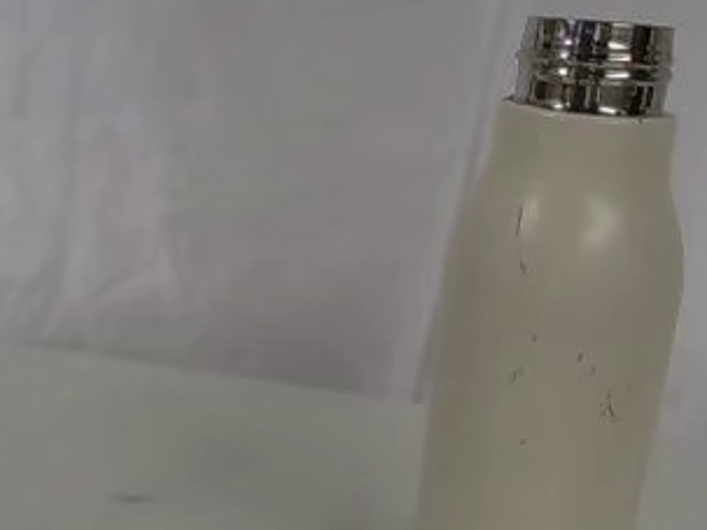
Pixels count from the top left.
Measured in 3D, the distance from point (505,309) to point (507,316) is 0.002m.
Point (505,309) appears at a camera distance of 0.245m.
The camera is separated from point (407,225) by 0.598m.
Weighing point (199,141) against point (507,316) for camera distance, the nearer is point (507,316).
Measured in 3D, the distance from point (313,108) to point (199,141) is 0.081m.
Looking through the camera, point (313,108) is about 0.595m away.
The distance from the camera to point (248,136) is 0.610m.
